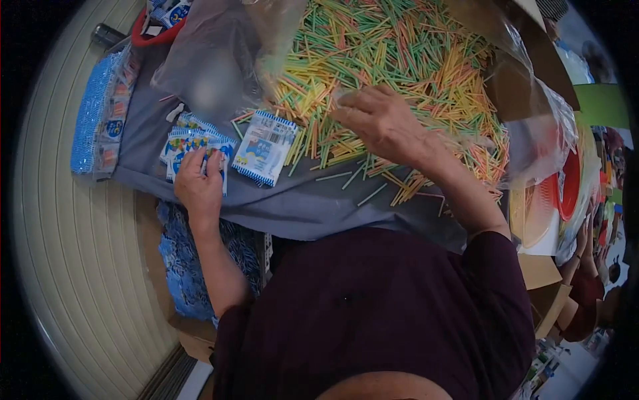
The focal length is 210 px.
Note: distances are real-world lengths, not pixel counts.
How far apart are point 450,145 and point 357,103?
0.690 ft

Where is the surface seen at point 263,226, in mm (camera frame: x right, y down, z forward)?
(-115, 43, 360)

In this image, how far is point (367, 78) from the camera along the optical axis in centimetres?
29.5

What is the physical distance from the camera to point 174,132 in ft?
0.924

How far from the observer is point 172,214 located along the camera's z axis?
0.580 metres

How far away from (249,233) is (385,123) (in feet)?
1.453

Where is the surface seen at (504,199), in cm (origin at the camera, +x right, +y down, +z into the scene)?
(41.3, -0.7, 34.6)

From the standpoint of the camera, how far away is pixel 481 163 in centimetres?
33.0

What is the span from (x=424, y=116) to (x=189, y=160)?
1.289 feet

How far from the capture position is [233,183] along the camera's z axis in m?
0.338

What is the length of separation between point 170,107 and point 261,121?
9.49 inches

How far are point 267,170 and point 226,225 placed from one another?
0.294 meters

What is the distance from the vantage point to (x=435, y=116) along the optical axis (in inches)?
12.19

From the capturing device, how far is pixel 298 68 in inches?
10.94

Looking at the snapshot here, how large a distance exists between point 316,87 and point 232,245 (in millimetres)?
460

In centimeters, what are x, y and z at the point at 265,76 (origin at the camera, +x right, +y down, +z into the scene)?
(-9.6, -19.6, 26.8)

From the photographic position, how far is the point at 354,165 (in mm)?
336

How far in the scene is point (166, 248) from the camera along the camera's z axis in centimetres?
58.0
